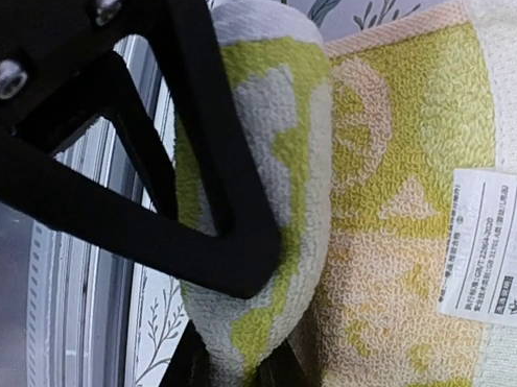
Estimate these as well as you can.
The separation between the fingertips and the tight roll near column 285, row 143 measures 6 cm.
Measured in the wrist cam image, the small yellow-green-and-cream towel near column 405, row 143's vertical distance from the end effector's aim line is 5 cm up.
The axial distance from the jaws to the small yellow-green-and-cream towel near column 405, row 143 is 2 cm.
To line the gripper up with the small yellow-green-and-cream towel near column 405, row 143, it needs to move 5 cm right.
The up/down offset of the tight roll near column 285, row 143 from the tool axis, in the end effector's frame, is 6 cm up.
